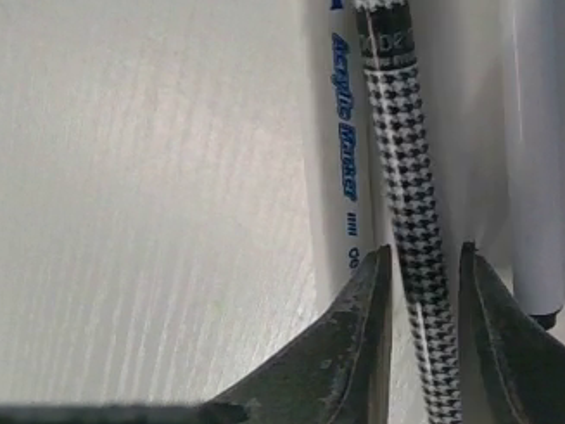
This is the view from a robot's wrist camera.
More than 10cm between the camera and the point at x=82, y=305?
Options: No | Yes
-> Yes
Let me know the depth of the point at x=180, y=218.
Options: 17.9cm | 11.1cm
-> 17.9cm
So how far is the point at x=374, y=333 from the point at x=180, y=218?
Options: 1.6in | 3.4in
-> 3.4in
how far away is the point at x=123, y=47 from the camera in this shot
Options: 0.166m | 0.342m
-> 0.166m
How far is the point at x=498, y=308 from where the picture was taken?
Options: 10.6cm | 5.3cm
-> 10.6cm
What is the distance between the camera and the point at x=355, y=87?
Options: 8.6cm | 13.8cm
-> 13.8cm
